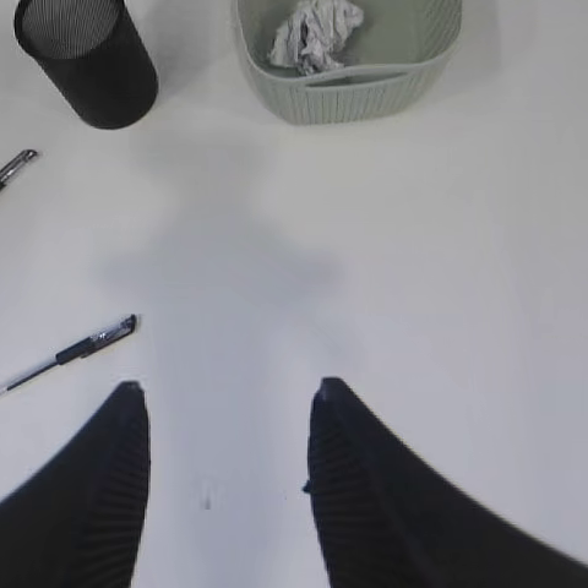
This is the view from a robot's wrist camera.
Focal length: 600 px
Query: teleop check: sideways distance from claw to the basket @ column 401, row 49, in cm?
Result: 15 centimeters right
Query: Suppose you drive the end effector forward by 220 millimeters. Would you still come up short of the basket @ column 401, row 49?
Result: yes
